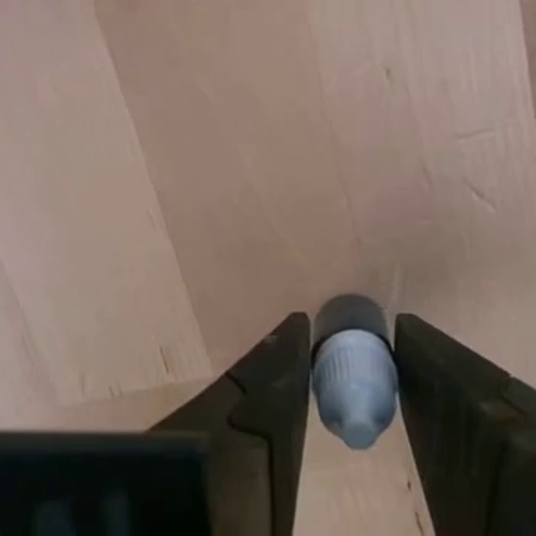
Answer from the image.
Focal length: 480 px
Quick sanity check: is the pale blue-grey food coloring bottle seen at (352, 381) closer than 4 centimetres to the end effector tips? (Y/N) Y.
